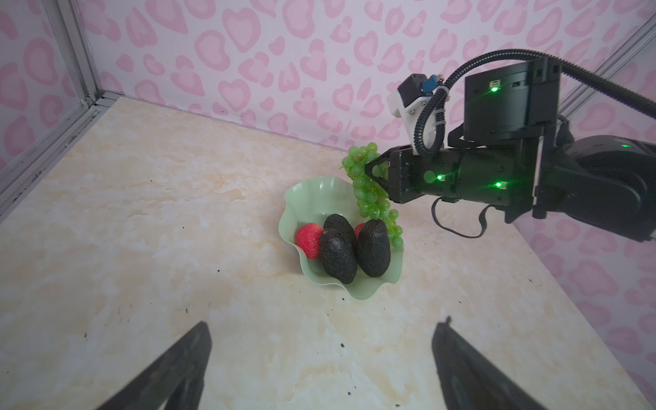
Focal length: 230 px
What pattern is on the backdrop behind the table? pink hearts
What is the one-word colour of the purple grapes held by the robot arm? Green
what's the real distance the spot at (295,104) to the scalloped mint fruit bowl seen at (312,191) 27.2 centimetres
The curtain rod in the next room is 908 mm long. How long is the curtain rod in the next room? 908 mm
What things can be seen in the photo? robot arm, bowl, grapes, avocados, red fruit, table, backdrop
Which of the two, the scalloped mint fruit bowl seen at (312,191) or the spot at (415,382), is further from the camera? the scalloped mint fruit bowl seen at (312,191)
